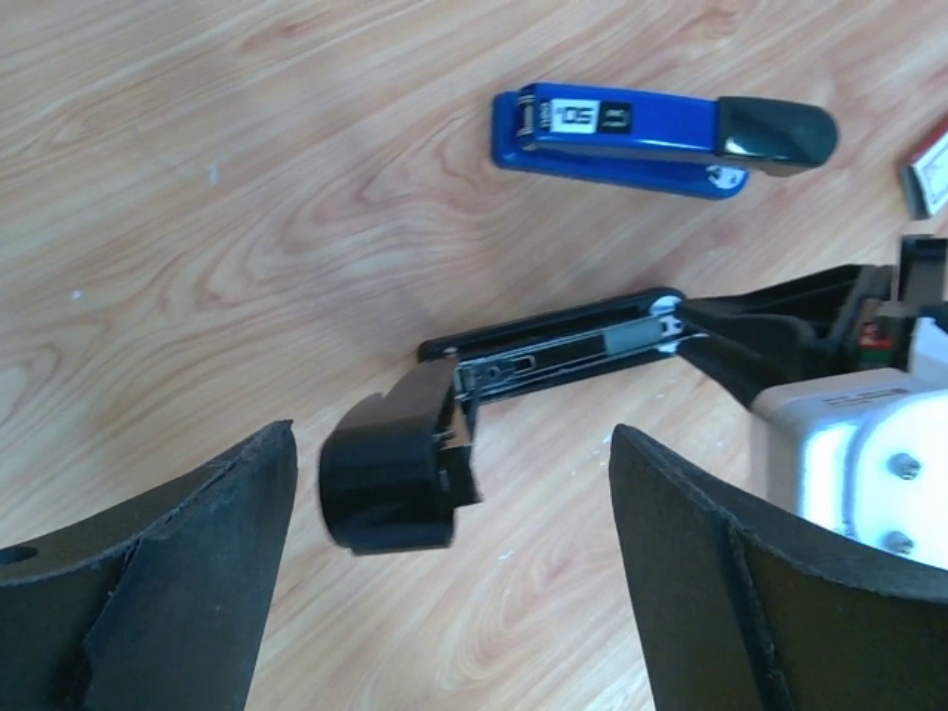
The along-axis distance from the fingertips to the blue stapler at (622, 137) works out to 15.7 cm.
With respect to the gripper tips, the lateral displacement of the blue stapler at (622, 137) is 6.9 cm right.
